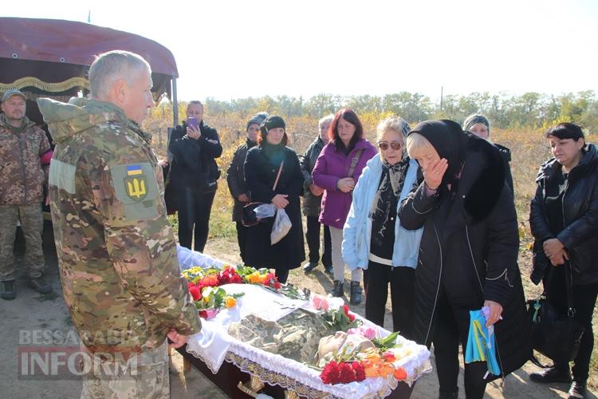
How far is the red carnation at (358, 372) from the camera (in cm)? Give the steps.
Edges: (356, 361), (361, 381)
True span: about 10.4 cm
Span in the image = sqrt((361 - 356)^2 + (381 - 361)^2) = 21 px
Focal length: about 430 px
Depth = focal length * true span / span in the image = 430 * 10.4 / 21 = 213.0 cm
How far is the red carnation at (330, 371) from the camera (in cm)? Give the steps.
Edges: (332, 360), (332, 384)
True span: about 11.7 cm
Span in the image = 384 - 360 = 24 px
Depth = focal length * true span / span in the image = 430 * 11.7 / 24 = 209.6 cm
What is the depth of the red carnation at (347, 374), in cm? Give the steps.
Edges: (347, 362), (347, 383)
True span: about 10.3 cm
Span in the image = 383 - 362 = 21 px
Depth = focal length * true span / span in the image = 430 * 10.3 / 21 = 210.9 cm
